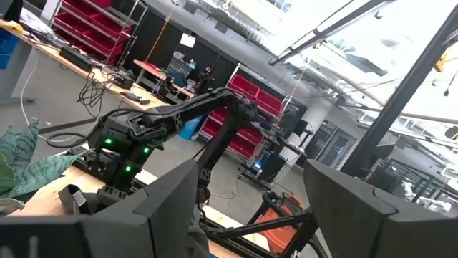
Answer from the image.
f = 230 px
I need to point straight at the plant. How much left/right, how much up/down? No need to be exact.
Relative to where the gripper currently aims, the plant lies 30 cm to the left and 11 cm down.
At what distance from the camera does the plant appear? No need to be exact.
The z-distance from the camera to the plant is 32 cm.
